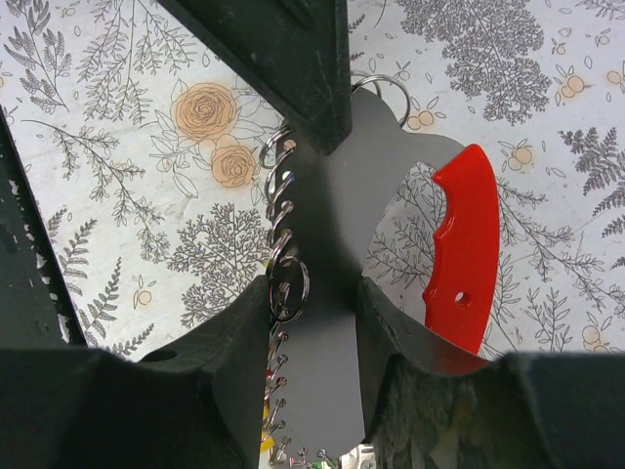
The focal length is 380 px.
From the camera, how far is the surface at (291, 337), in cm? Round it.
I'd estimate 14cm.
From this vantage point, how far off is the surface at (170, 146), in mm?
About 229mm from the camera.
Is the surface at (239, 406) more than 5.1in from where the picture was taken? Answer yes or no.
no
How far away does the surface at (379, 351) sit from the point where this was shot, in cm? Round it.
About 9cm.
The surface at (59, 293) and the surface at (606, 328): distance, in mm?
approx 300mm
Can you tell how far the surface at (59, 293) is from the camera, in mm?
Approximately 212mm.
